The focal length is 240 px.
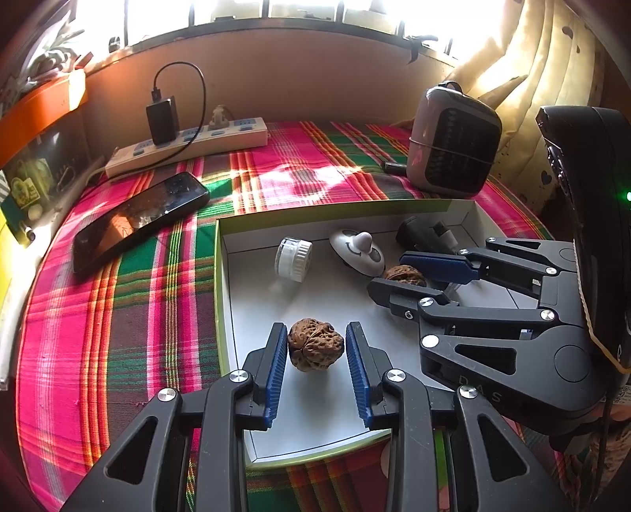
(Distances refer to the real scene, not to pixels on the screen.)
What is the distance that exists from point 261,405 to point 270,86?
19.16 inches

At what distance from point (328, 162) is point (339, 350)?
0.249 metres

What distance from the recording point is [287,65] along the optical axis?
13.14 inches

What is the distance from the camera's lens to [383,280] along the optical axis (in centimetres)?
14.2

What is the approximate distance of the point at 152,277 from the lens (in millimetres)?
157

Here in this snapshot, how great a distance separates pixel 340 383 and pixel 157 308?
0.131 meters

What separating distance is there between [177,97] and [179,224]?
13.16 inches

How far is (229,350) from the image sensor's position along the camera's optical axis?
0.114m

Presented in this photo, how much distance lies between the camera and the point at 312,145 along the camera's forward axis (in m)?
0.324

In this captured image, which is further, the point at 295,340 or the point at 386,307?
the point at 386,307

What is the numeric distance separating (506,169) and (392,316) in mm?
703

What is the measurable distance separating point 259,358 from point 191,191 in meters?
0.193

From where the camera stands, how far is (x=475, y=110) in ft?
0.588

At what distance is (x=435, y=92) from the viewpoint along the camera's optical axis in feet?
0.601

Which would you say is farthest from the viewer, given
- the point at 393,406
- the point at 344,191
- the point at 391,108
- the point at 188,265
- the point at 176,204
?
the point at 391,108

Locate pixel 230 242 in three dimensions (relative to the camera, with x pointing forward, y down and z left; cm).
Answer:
(16.7, -1.8, 6.1)

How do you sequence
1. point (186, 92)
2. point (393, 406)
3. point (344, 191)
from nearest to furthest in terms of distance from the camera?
point (393, 406), point (344, 191), point (186, 92)

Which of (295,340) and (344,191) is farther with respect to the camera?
(344,191)

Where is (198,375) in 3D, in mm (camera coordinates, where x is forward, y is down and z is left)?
(119, 63, 67)

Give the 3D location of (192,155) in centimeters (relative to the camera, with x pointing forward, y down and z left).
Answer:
(27.9, -15.5, 16.9)

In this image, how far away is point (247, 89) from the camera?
0.352 metres

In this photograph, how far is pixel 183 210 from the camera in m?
0.199
